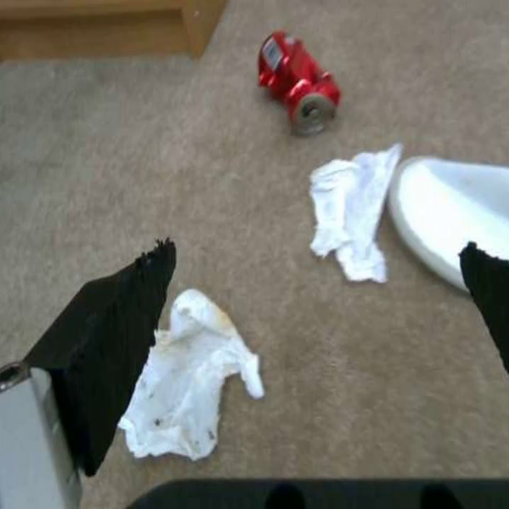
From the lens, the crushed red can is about 41cm away.
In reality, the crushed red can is 7cm wide.
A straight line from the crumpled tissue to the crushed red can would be 28cm long.
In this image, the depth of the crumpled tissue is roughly 27cm.
